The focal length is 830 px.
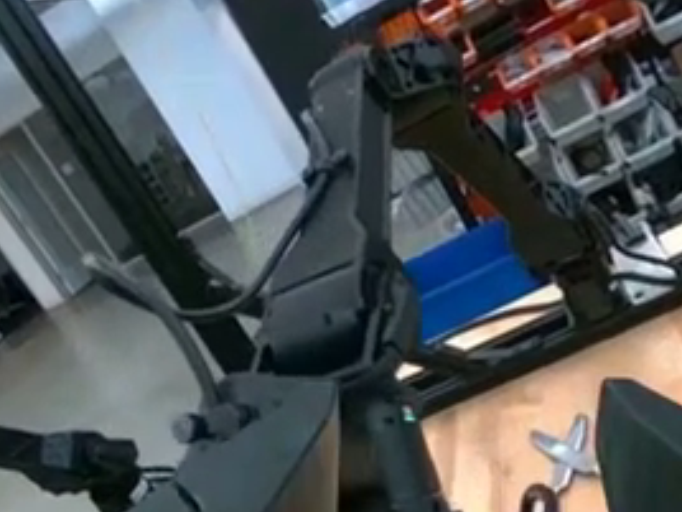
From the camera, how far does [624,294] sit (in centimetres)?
83.6

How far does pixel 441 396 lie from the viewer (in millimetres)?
879

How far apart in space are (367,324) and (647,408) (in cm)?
30.7

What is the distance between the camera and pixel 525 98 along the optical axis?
2411 millimetres

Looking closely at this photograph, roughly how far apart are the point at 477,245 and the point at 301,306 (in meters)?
2.30

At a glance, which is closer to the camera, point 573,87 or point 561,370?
point 561,370

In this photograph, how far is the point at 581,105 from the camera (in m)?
2.36

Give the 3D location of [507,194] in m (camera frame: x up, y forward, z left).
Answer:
(0.054, 0.723, -0.149)

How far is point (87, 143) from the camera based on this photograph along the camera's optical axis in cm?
82.7

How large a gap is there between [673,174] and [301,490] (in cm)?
255.7

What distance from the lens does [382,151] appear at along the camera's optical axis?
508 millimetres

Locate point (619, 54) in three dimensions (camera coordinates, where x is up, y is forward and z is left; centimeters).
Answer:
(57.7, 232.2, -80.1)

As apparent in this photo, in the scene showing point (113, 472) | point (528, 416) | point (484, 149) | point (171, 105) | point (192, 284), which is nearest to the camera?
point (484, 149)

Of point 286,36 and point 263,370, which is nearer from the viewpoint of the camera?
point 263,370

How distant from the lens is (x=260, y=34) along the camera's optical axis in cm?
487.6

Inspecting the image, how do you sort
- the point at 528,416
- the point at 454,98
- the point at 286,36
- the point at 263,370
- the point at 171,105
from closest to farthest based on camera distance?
the point at 263,370 → the point at 454,98 → the point at 528,416 → the point at 286,36 → the point at 171,105

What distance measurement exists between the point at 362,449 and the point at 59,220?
5381 mm

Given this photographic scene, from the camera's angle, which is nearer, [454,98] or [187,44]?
[454,98]

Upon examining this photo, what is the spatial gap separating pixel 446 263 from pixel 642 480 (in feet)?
8.68

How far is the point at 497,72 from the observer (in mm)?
2433

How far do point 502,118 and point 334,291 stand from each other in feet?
7.21

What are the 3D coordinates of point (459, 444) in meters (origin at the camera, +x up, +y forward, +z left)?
(-0.187, 0.804, -0.118)

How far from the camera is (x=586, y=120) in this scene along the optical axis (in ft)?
7.75
